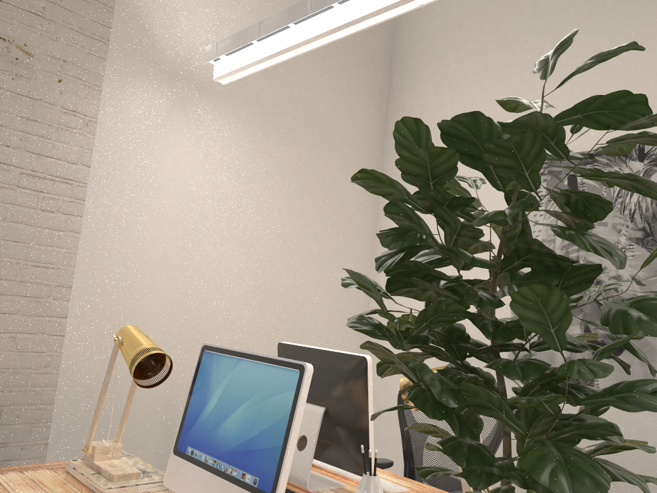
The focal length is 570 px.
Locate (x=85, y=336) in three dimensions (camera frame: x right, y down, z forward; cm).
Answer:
(-110, 37, 258)

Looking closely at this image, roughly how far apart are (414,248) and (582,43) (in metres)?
2.84

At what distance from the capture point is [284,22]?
2212mm

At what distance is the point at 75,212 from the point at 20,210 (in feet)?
0.73

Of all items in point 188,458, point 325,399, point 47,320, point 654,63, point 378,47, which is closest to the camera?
point 188,458

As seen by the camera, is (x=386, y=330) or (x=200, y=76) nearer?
(x=386, y=330)

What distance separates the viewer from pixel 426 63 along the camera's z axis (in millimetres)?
3855

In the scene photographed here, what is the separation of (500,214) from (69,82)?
242 centimetres

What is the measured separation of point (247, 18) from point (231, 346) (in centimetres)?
184

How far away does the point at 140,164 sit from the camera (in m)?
2.77

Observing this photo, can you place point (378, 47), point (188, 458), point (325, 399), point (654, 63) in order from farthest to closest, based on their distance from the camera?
point (378, 47) → point (654, 63) → point (325, 399) → point (188, 458)

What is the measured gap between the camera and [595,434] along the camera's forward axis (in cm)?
68

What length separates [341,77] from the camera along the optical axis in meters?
3.73

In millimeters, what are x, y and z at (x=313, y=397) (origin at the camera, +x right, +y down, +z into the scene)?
(-55, 518, 2082)

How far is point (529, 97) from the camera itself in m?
3.26

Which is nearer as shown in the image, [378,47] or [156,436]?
[156,436]

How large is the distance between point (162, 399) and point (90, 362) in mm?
425

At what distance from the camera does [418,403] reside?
0.67 metres

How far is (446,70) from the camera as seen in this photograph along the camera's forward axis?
3722mm

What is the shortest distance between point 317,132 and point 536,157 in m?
2.95

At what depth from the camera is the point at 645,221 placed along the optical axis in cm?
268

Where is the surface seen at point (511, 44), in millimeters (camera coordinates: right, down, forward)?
(1095, -1258, 3400)
